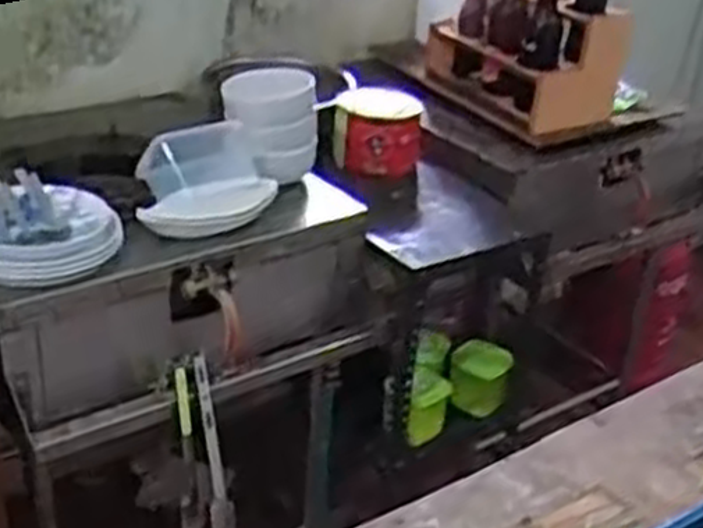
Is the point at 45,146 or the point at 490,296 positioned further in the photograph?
the point at 490,296

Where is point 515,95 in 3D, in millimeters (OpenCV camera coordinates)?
(280, -284, 1856)

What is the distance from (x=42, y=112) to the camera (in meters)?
1.856

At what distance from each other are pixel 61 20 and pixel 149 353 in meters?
0.655

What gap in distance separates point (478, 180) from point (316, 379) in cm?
46.7

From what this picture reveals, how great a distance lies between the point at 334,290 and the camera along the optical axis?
1.609 meters

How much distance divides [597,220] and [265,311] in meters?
0.789

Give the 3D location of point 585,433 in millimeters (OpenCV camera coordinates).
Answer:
(239, 174, 1084)

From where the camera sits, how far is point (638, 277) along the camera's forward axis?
85.69 inches

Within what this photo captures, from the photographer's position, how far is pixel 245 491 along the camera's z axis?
5.894 feet

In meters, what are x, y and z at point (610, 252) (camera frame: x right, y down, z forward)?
(0.505, -0.020, 2.092)

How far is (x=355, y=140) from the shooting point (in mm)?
1808

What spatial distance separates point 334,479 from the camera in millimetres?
1755

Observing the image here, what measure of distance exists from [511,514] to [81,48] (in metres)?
1.231

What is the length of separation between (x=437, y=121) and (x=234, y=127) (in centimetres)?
51.0

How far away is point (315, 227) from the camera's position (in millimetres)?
1629

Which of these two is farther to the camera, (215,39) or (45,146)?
(215,39)

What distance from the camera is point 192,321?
4.949 ft

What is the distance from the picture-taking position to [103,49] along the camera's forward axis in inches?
73.72

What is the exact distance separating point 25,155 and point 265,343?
51.2cm
